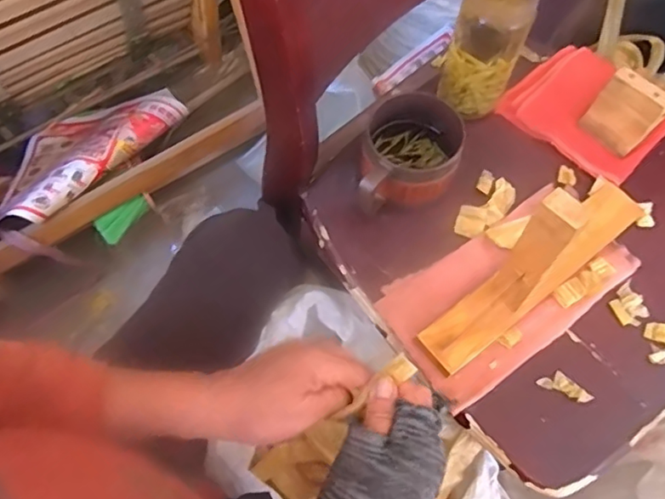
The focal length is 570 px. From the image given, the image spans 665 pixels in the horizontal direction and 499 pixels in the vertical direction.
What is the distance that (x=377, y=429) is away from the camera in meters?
0.369

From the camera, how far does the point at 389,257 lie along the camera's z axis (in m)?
0.567

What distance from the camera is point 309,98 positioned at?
496 millimetres

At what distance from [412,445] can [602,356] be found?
26.7 cm

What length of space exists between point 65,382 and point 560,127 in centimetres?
55.2

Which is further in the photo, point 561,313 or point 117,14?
point 117,14

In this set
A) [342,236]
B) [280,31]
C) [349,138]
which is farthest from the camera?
[349,138]

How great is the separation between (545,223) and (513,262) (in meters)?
0.068

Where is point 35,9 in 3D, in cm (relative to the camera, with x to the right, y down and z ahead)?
(-36.5, -29.4, 68.0)

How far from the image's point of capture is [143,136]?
93.4cm

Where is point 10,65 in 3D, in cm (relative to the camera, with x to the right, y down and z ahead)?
(-42.6, -24.4, 73.3)

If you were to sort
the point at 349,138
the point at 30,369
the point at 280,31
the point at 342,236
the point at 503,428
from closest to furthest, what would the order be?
the point at 30,369
the point at 280,31
the point at 503,428
the point at 342,236
the point at 349,138

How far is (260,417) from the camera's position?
0.375 metres

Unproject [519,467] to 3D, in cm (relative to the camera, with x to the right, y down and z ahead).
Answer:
(16.0, 18.7, 49.7)

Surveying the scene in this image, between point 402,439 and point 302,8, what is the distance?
0.315 metres

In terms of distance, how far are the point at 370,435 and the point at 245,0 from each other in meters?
0.311

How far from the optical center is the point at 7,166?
95.9cm

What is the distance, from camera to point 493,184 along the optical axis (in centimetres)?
59.7

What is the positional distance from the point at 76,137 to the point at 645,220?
86.8 centimetres

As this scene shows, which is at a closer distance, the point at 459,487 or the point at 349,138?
the point at 459,487

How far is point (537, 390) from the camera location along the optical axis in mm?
518

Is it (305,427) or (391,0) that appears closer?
(305,427)

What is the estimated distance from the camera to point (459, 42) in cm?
57.7
